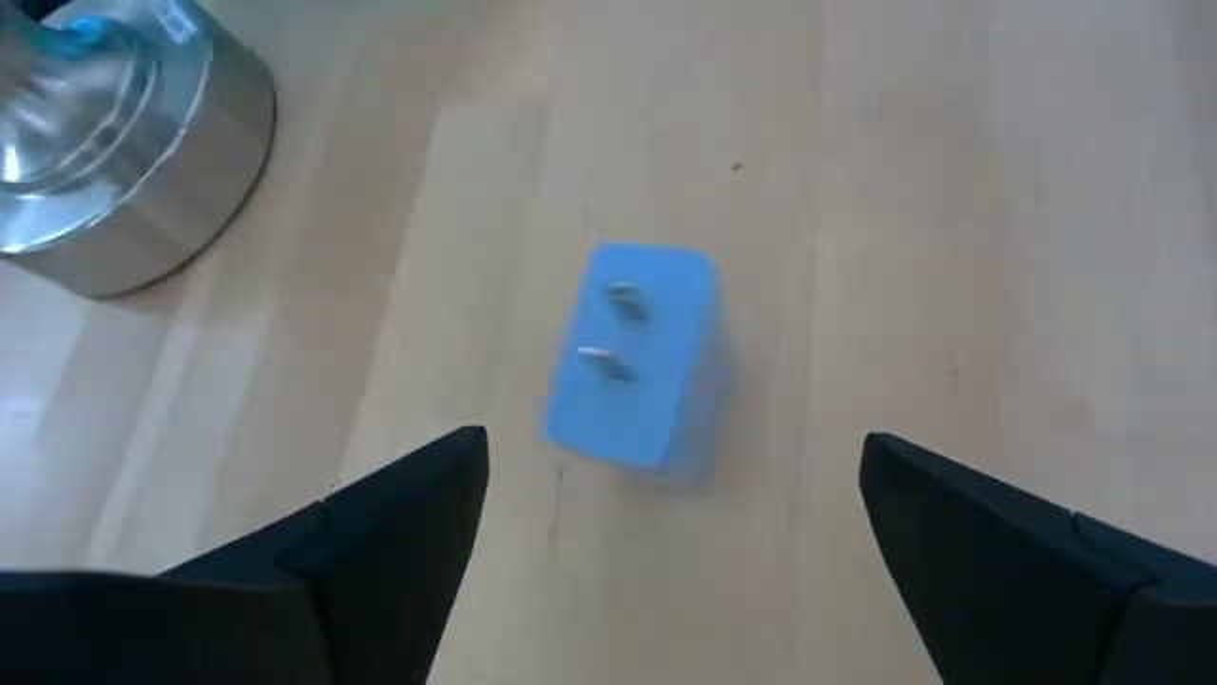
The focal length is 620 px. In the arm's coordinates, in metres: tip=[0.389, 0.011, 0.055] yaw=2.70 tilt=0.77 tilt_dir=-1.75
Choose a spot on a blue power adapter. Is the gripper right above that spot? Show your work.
Blue power adapter: pixel (637, 356)
Spot straight below the gripper: (680, 468)
Error right in the picture ≈ -0.007 m
Error up in the picture ≈ 0.021 m
Picture right, in the arm's axes = (cos(yaw), sin(yaw)) = (cos(2.70), sin(2.70)) = (-0.904, 0.427)
Picture up, in the arm's axes = (-sin(yaw), cos(yaw)) = (-0.427, -0.904)
Move = error right × picture right + error up × picture up = -0.007 × (-0.904, 0.427) + 0.021 × (-0.427, -0.904) = (-0.003, -0.022) m
Goal = tip + move = (0.389, 0.011) + (-0.003, -0.022) = (0.386, -0.011) m
Length of the move = √((-0.003)² + (-0.022)²) = 0.022 m
Lined up (within 0.02 m)? 0.022 ≥ 0.02, so no
